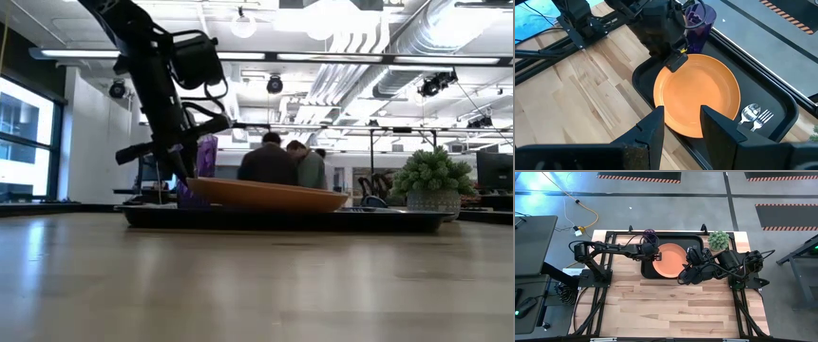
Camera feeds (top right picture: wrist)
### Using depth, how far is the spoon @ <750, 112> from point <703, 103>?
1) 14.4 cm
2) 23.5 cm
3) 38.2 cm
1

### Along the viewing direction, how far away is point <703, 103>?
1) 22.8 cm
2) 48.7 cm
2

### Distance from point <761, 82> to point <638, 15>?
1) 44.9 cm
2) 72.6 cm
1

### How far apart are point <522, 36> and point <766, 21> in real space, point to point?
1) 129.6 cm
2) 216.6 cm
3) 361.9 cm
2

